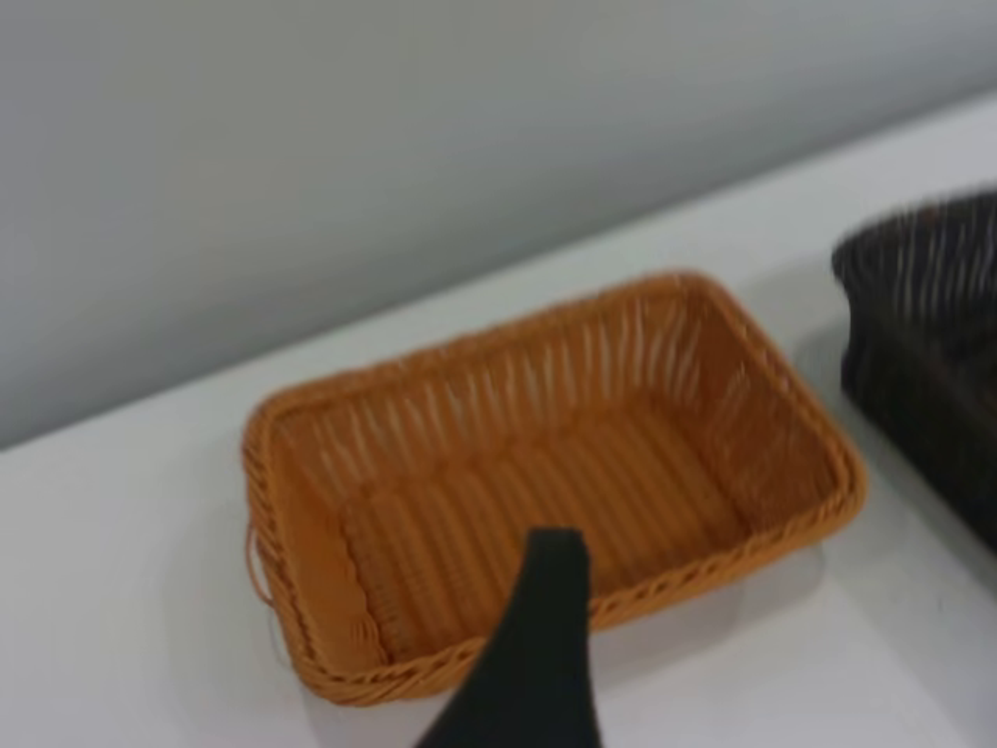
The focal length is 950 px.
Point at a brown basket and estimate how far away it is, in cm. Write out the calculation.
Location: (546, 485)
Opposite edges: (251, 582), (799, 378)
Span in pixels = sqrt((799 - 251)^2 + (582 - 378)^2) = 585 px
Real span: about 32.5 cm
Distance = focal length * real span / span in pixels = 950 * 32.5 / 585 = 52.8 cm
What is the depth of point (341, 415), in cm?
54.6
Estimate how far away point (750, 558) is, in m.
0.452
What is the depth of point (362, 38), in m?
0.616
